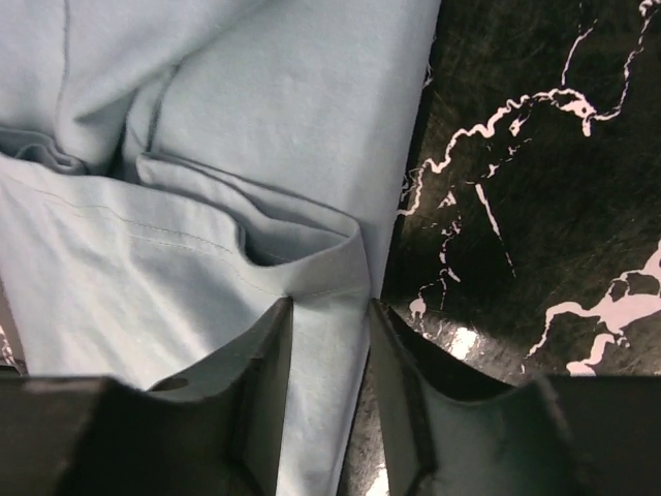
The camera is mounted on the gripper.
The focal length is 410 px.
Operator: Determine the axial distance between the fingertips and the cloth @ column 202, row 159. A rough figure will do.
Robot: 6 cm
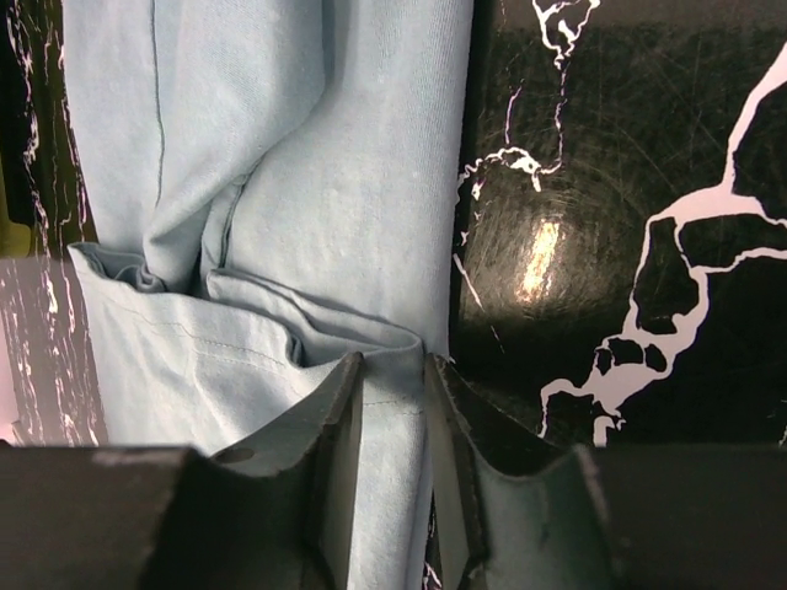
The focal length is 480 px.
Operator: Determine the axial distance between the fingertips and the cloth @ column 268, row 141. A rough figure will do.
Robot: 7 cm
